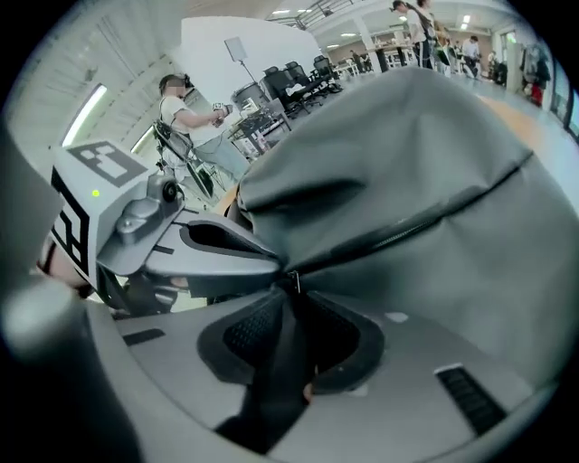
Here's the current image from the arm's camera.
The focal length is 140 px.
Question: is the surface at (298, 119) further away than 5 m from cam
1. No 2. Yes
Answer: 1.

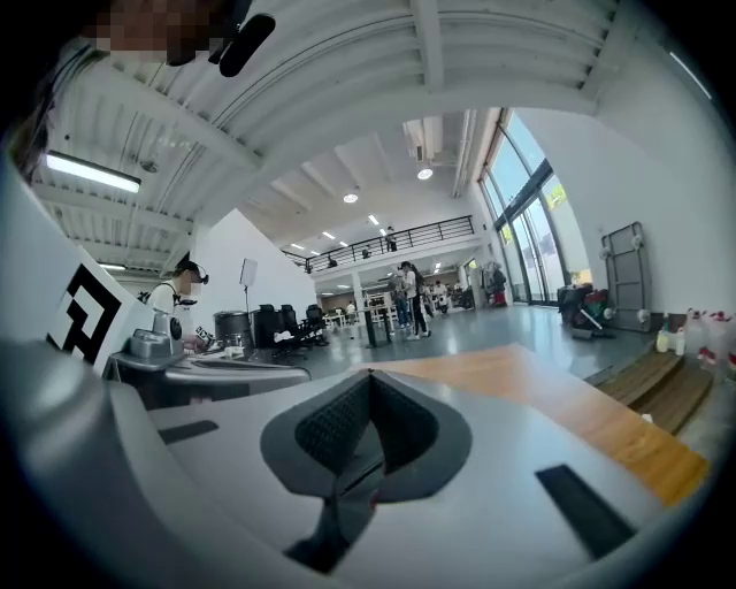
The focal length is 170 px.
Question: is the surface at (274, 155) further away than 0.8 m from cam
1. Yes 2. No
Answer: 1.

